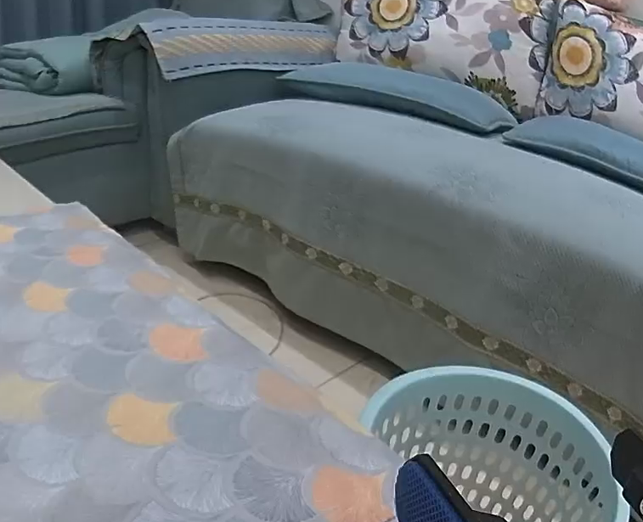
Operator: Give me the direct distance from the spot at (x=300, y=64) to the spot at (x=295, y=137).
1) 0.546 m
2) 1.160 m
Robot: 1
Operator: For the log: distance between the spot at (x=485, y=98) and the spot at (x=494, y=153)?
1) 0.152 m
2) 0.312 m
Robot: 2
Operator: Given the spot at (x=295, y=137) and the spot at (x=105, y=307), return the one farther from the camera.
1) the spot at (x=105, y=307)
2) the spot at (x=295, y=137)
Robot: 2
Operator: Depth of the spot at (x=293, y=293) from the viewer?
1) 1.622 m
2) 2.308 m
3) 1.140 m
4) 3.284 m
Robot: 3
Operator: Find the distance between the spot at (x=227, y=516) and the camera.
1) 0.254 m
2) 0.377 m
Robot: 1
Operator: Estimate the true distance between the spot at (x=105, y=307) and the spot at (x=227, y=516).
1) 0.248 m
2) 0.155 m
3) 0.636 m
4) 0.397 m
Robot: 1
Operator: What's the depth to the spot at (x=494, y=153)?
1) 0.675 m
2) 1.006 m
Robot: 2
